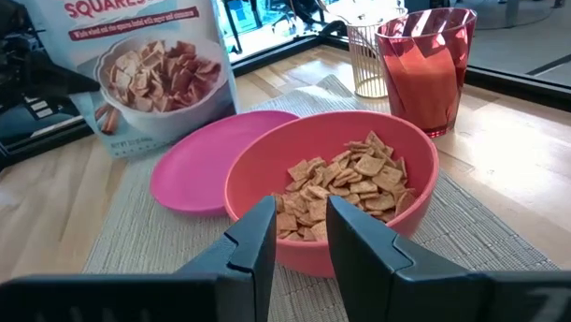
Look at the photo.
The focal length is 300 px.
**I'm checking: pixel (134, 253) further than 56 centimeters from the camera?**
nope

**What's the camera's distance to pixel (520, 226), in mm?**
221 millimeters

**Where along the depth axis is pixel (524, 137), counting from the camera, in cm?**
29.6 centimeters

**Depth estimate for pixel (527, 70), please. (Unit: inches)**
81.2 inches

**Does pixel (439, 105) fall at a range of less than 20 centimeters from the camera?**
nope

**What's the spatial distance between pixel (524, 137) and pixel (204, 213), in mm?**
322 millimeters

